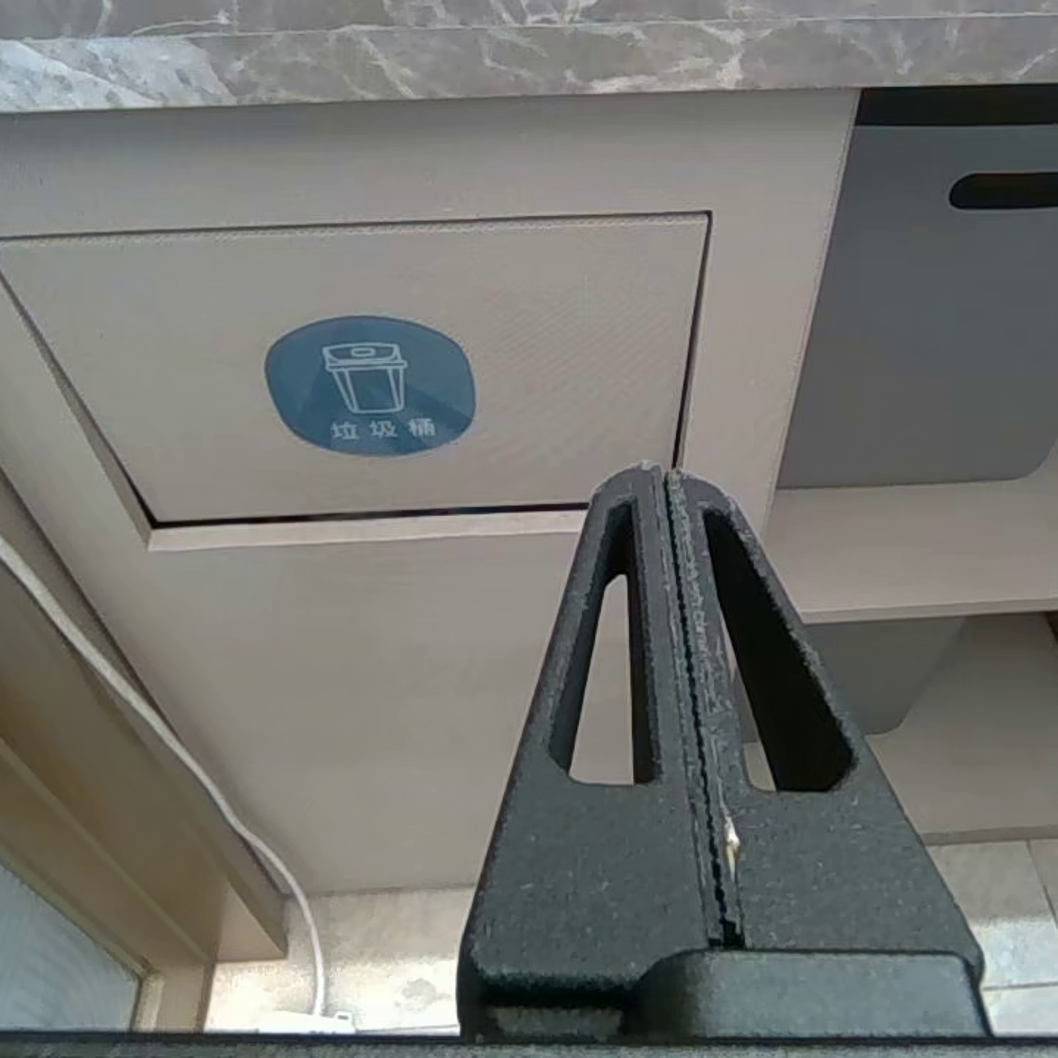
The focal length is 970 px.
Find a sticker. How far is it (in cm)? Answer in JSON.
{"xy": [365, 372], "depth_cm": 46.4}
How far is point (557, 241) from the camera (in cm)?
41.2
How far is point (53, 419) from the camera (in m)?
0.465
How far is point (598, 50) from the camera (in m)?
0.312
